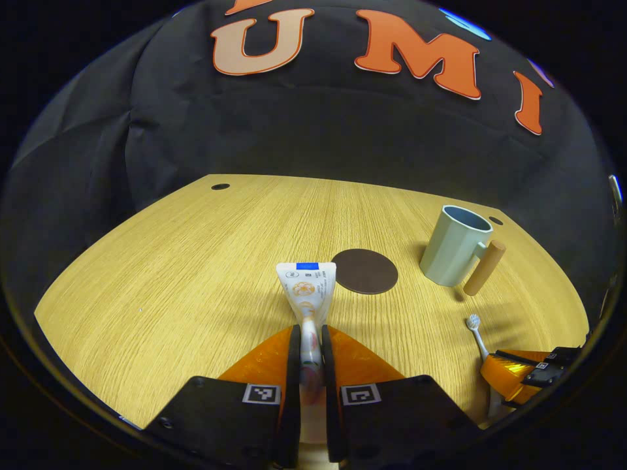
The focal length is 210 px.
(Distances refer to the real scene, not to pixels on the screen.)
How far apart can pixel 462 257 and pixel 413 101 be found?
1.404 ft

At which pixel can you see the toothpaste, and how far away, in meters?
[307, 291], 0.155 meters

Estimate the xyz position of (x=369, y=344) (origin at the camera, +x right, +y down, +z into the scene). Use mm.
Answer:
(58, 126, 180)

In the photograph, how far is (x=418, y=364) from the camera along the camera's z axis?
0.15 metres

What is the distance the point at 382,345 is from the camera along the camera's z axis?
0.585 ft

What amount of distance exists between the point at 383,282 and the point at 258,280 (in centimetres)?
15.8

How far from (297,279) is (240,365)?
8.9cm

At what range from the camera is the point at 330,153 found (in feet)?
1.63

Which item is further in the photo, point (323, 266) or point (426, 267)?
point (426, 267)

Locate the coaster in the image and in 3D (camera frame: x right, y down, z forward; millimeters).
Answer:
(364, 271), at (69, 55, 271)

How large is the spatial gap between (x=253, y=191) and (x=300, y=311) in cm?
39.3

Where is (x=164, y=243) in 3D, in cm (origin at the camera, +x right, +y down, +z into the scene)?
(-26.0, 1.4, 29.8)

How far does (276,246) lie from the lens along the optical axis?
12.21 inches

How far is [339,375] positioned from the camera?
3.18 inches

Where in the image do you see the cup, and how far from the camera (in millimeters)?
[454,247], 223 millimeters

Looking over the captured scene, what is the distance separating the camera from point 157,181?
0.51 m

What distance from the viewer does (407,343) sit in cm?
17.7

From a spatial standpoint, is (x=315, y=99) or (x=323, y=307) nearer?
(x=323, y=307)

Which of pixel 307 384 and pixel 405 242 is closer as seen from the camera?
pixel 307 384

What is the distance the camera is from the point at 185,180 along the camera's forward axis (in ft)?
1.79
